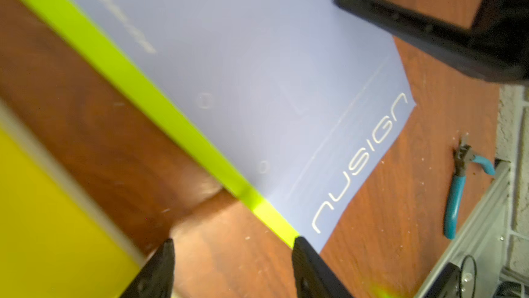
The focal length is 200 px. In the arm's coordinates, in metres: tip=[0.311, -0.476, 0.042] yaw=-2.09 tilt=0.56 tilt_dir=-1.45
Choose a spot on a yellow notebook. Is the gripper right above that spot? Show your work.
Yellow notebook: pixel (12, 193)
Going straight down, the gripper lands at: (221, 219)
Offset right in the image: about -0.078 m
Offset up in the image: about 0.032 m
Image right, in the arm's axes = (cos(yaw), sin(yaw)) = (cos(-2.09), sin(-2.09)) = (-0.496, -0.868)
Image up, in the arm's axes = (-sin(yaw), cos(yaw)) = (0.868, -0.496)
Move = offset right * image right + offset up * image up = -0.078 * (-0.496, -0.868) + 0.032 * (0.868, -0.496) = (0.066, 0.052) m
New position = tip + move = (0.311, -0.476) + (0.066, 0.052) = (0.377, -0.424) m
Length of the move = sqrt(0.066^2 + 0.052^2) = 0.084 m
Lined up (within 0.02 m)? 0.084 >= 0.02, so no
